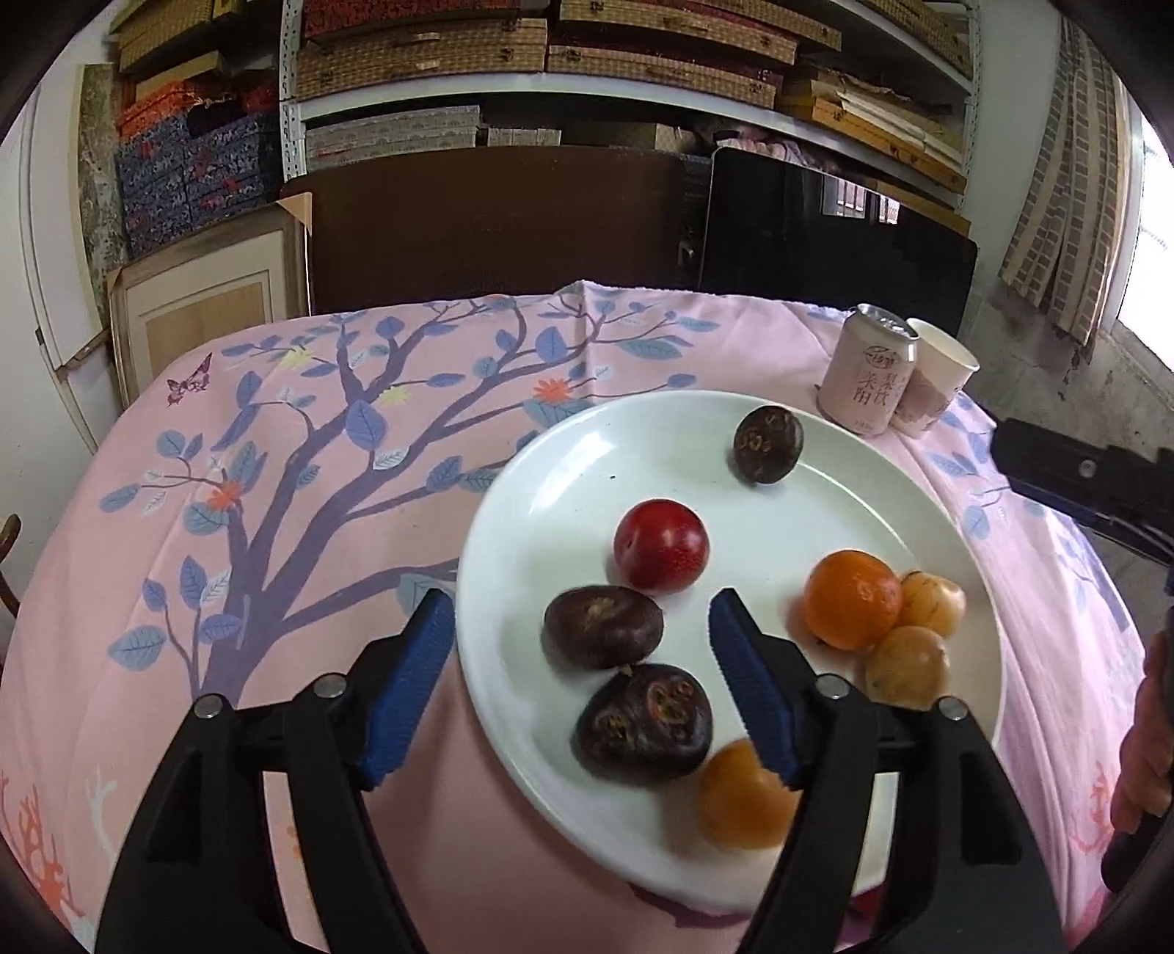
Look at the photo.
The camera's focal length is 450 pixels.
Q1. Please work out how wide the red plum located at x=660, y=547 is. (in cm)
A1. Around 4.0cm across.

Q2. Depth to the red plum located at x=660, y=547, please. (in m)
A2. Close to 0.169m.

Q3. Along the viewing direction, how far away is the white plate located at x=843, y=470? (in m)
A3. It's 0.239m away.

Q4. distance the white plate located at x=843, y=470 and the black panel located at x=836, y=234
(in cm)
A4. Roughly 96.7cm.

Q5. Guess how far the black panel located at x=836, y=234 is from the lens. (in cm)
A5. The black panel located at x=836, y=234 sits about 84.5cm away.

